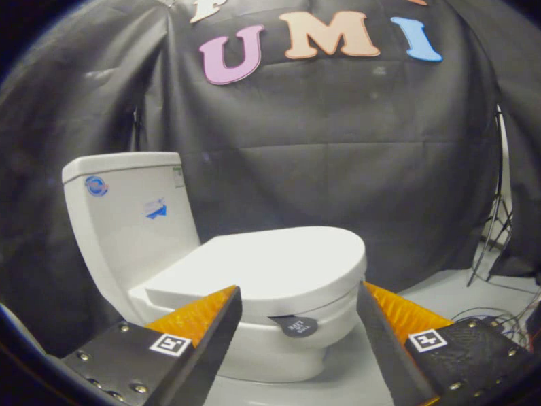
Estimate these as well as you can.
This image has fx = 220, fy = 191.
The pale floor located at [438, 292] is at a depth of 67.9 cm.
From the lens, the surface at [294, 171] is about 77.5 cm away.
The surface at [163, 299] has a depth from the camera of 28.7 cm.
